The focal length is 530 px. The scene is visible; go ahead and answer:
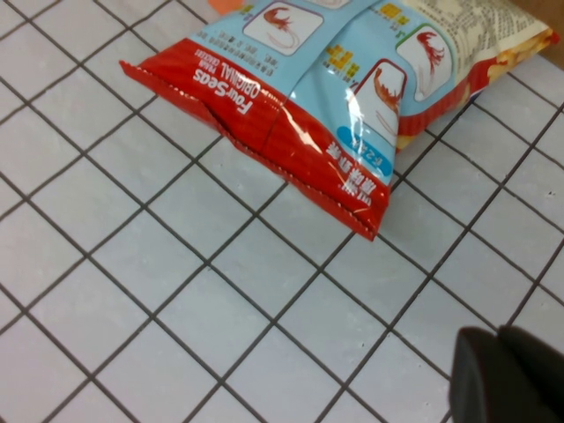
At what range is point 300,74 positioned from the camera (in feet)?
0.882

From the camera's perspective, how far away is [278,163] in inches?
10.88

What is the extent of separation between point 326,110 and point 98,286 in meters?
0.149

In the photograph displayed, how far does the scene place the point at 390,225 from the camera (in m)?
0.315

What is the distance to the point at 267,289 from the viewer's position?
0.291 m

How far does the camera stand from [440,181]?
13.05 inches

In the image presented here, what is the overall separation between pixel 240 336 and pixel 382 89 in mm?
146

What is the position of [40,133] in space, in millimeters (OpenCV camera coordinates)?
(-138, -52, 310)

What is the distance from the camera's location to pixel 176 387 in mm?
266

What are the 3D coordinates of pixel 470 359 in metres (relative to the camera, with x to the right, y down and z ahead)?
(0.037, 0.027, 0.106)

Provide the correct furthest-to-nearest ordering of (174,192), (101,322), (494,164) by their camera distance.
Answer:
(494,164) → (174,192) → (101,322)

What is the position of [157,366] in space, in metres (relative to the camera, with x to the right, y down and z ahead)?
(-0.061, 0.072, 0.269)

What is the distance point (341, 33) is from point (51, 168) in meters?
0.175

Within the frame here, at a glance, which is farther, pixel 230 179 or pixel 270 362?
pixel 230 179

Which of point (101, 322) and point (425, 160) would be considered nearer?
point (101, 322)

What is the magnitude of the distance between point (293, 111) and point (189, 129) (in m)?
0.084

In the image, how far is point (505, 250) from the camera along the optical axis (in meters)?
0.318

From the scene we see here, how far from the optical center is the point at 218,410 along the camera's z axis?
265 millimetres

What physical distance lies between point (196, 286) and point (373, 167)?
0.112 meters

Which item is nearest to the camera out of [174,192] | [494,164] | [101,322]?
[101,322]

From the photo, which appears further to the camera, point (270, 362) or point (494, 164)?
point (494, 164)

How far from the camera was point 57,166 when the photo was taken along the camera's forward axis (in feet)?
0.996

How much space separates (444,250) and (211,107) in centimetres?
15.6
